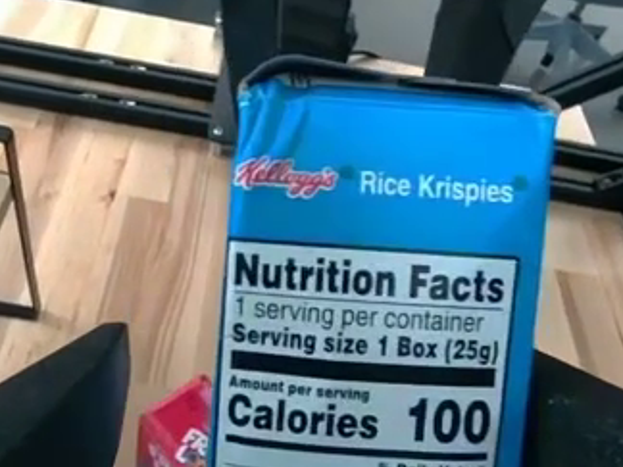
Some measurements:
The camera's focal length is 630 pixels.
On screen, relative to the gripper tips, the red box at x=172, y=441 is lower.
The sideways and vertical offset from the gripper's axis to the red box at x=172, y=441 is 1.7 inches to the left and 5.1 inches down.
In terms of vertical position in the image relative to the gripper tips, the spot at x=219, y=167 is further up.
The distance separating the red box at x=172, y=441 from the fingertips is 7.8 inches.
